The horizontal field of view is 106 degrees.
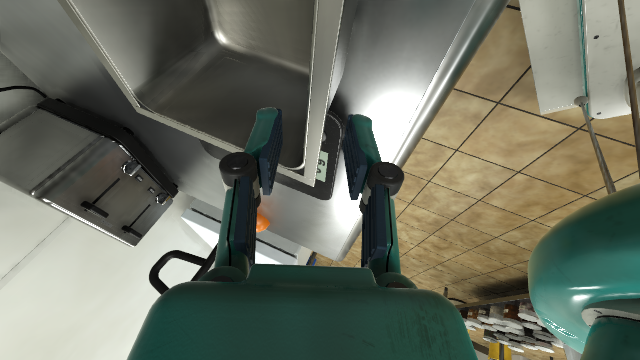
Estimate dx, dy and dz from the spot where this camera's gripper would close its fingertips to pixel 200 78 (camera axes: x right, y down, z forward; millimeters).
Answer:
(-98, -67, 73)

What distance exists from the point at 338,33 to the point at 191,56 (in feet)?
0.577

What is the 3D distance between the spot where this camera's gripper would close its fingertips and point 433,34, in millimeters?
110

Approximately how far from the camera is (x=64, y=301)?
0.780 meters

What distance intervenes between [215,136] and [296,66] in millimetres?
94

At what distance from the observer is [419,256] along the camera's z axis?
238.7cm

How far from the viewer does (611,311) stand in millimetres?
229

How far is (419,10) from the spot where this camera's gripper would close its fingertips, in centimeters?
10.9

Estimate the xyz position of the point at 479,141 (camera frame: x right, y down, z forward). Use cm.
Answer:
(75.4, -18.2, 115.5)

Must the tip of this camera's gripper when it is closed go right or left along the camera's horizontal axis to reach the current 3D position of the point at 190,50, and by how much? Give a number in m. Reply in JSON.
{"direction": "left", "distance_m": 0.106}

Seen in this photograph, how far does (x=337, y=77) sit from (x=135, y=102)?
0.156m

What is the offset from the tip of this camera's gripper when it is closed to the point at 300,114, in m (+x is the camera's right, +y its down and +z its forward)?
(-0.012, -0.033, 0.063)

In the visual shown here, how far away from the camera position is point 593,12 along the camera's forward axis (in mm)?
546

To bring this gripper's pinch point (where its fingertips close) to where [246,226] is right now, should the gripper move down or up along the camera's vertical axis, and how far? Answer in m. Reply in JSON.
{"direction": "down", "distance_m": 0.035}

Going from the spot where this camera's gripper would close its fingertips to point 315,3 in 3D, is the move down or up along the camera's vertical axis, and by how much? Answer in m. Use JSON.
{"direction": "up", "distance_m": 0.040}

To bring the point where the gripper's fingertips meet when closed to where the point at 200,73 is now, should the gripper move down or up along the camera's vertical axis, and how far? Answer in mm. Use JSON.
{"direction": "up", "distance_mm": 72}

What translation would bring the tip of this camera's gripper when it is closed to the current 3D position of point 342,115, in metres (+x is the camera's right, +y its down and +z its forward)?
(0.026, -0.044, 0.109)

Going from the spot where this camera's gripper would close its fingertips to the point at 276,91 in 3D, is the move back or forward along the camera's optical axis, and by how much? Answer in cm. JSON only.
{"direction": "forward", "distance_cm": 7.2}

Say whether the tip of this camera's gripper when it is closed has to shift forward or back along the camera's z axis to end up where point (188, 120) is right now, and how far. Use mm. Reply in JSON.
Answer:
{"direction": "forward", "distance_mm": 53}

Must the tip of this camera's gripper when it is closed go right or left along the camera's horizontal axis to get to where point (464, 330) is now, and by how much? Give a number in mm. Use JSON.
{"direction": "right", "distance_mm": 35}
